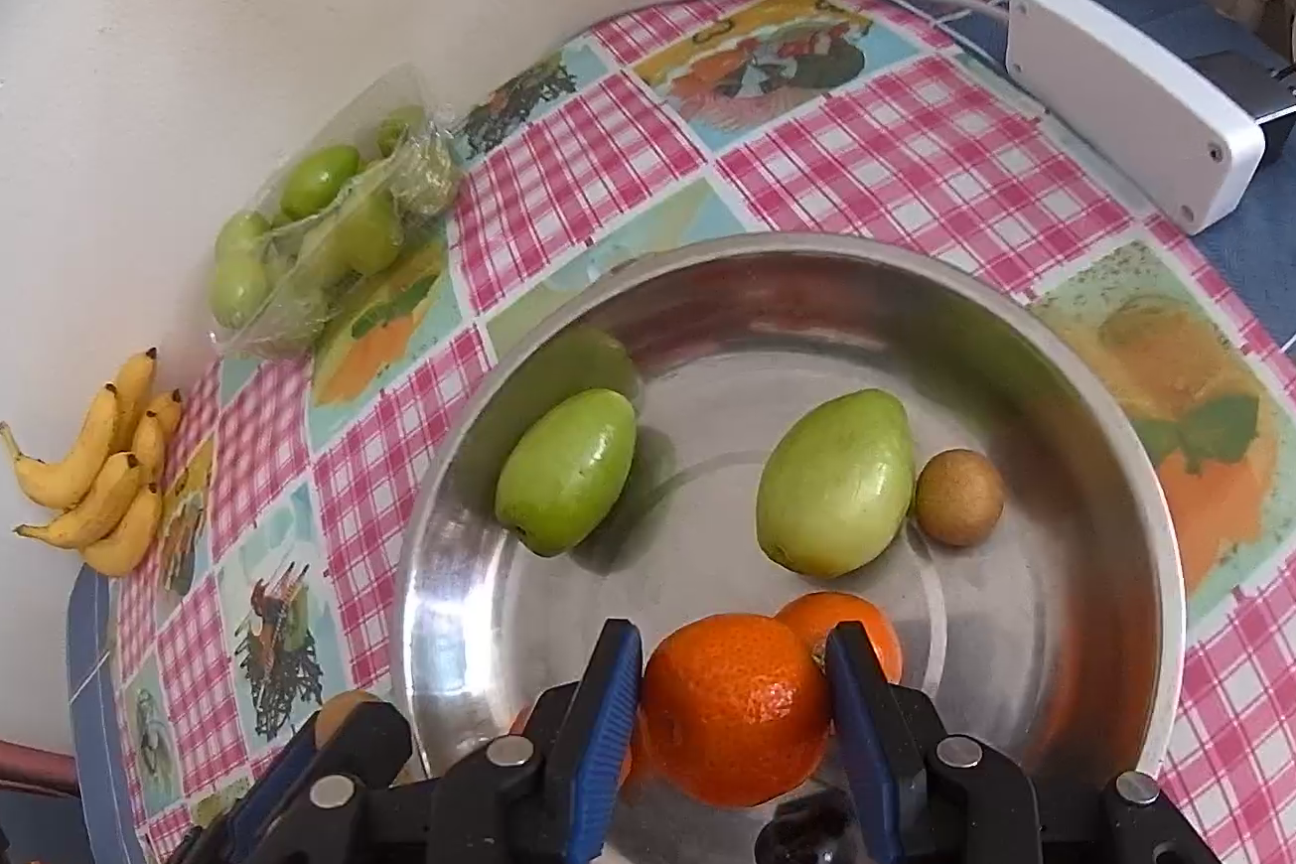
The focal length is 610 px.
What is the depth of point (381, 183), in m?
0.25
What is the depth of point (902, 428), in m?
0.16
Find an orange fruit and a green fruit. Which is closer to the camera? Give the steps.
Orange fruit: pixel (734, 696), depth: about 10.5 cm
Green fruit: pixel (839, 477), depth: about 15.0 cm
Depths: 10.5 < 15.0
Answer: orange fruit
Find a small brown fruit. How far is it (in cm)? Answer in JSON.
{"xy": [960, 495], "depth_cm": 15.1}
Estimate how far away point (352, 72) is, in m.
0.28
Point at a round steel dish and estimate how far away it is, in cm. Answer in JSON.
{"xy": [1043, 638], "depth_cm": 15.0}
